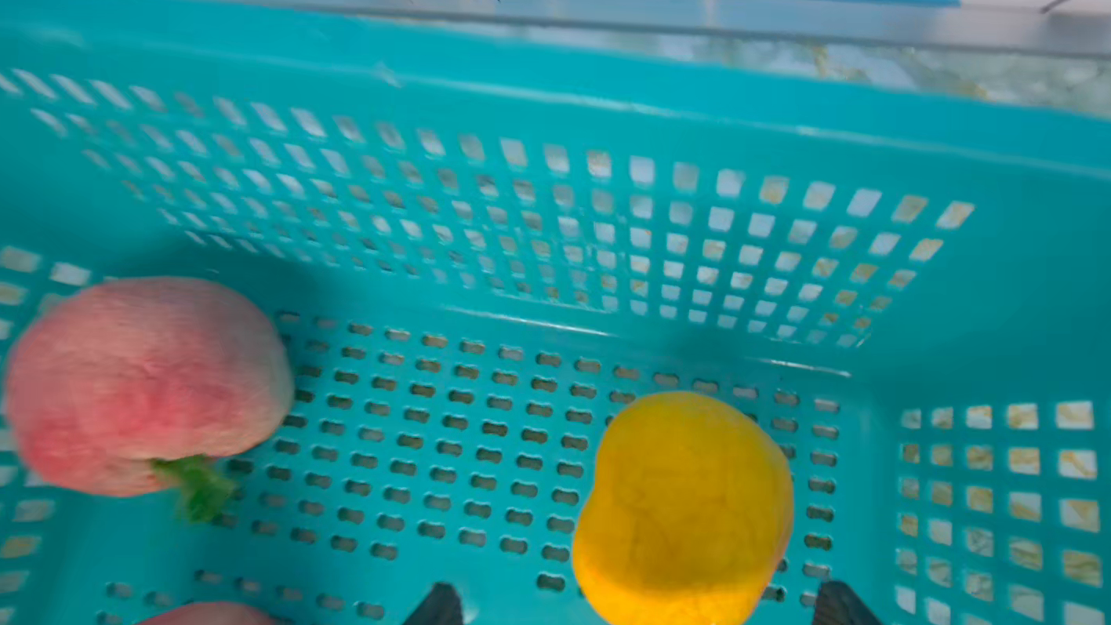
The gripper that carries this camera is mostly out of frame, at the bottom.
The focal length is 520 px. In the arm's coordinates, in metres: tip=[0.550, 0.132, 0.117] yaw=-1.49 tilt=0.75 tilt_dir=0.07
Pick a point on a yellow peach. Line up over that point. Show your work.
Yellow peach: at (680, 517)
Where the gripper would land: (627, 577)
Error right in the picture ≈ 0.014 m
Error up in the picture ≈ 0.013 m
Picture right, in the arm's axes = (cos(yaw), sin(yaw)) = (cos(-1.49), sin(-1.49)) = (0.081, -0.997)
Picture up, in the arm's axes = (-sin(yaw), cos(yaw)) = (0.997, 0.081)
Move = error right × picture right + error up × picture up = 0.014 × (0.081, -0.997) + 0.013 × (0.997, 0.081) = (0.014, -0.013) m
Target = tip + move = (0.550, 0.132) + (0.014, -0.013) = (0.564, 0.119) m
Length of the move = √(0.014² + (-0.013)²) = 0.019 m
Lined up before moving (within 0.02 m)? 0.019 < 0.02, so yes
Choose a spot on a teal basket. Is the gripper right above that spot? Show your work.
Teal basket: at (575, 98)
Where the gripper would land: (627, 577)
Error right in the picture ≈ -0.011 m
Error up in the picture ≈ 0.094 m
Picture right, in the arm's axes = (cos(yaw), sin(yaw)) = (cos(-1.49), sin(-1.49)) = (0.081, -0.997)
Picture up, in the arm's axes = (-sin(yaw), cos(yaw)) = (0.997, 0.081)
Move = error right × picture right + error up × picture up = -0.011 × (0.081, -0.997) + 0.094 × (0.997, 0.081) = (0.093, 0.019) m
Target = tip + move = (0.550, 0.132) + (0.093, 0.019) = (0.643, 0.151) m
Length of the move = √(0.093² + 0.019²) = 0.095 m
Lined up (within 0.02 m)? 0.095 ≥ 0.02, so no
